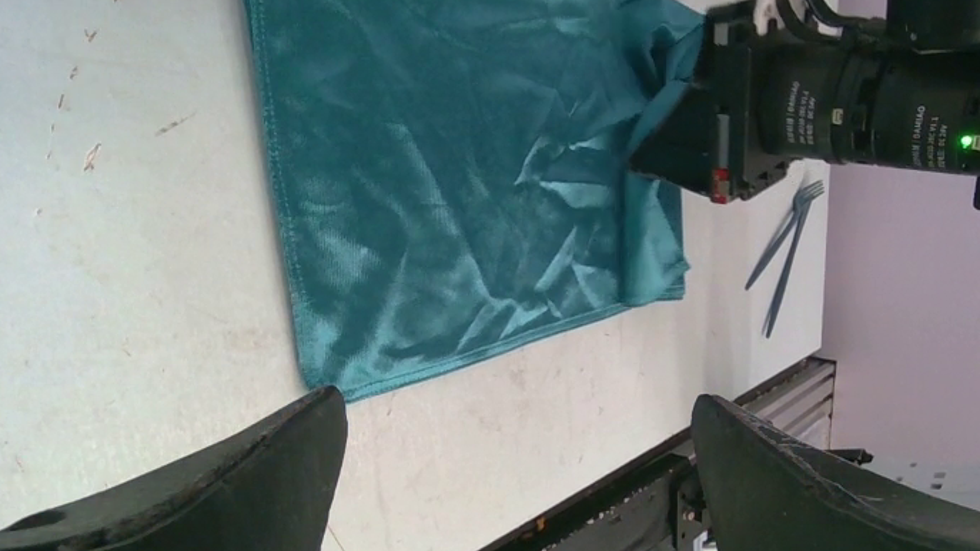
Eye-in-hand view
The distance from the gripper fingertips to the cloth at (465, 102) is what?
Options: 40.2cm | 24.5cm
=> 24.5cm
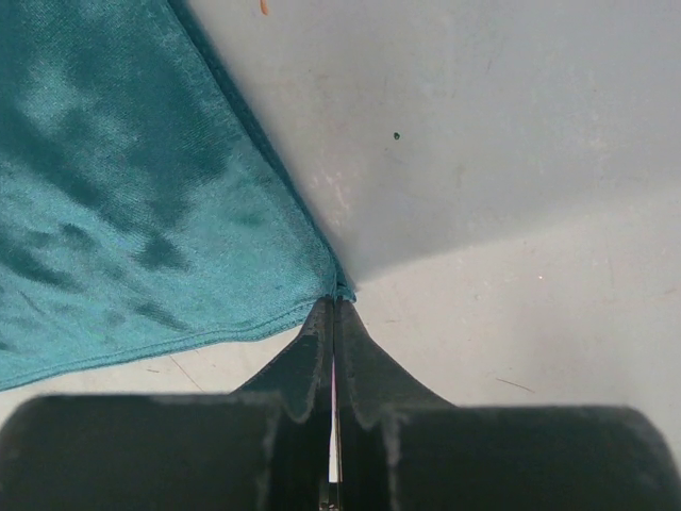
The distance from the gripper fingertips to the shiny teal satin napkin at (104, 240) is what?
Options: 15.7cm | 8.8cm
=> 8.8cm
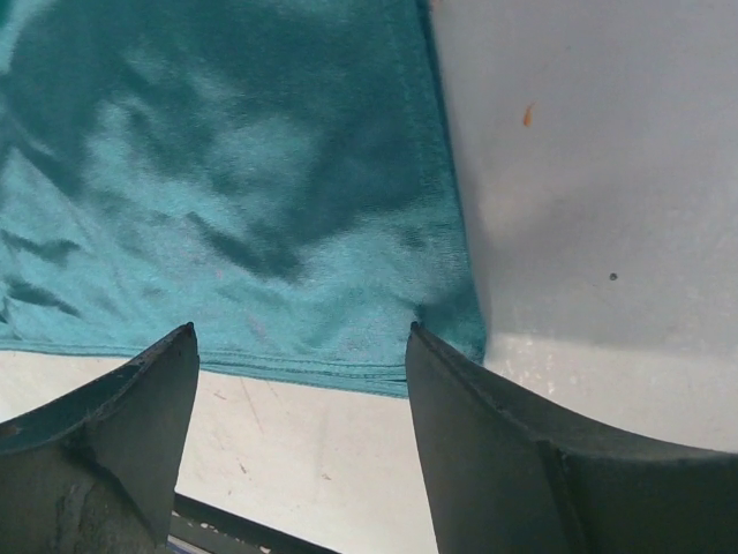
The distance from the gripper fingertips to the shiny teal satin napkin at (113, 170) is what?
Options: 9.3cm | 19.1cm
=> 9.3cm
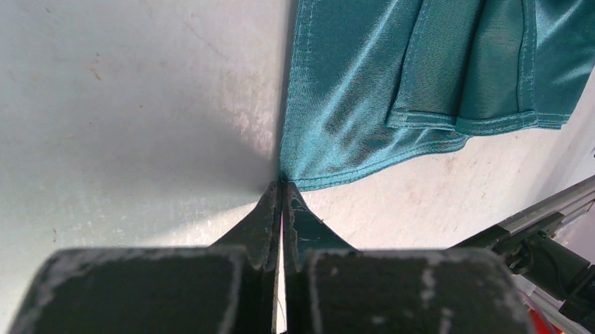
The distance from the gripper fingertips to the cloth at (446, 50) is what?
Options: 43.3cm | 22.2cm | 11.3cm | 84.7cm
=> 11.3cm
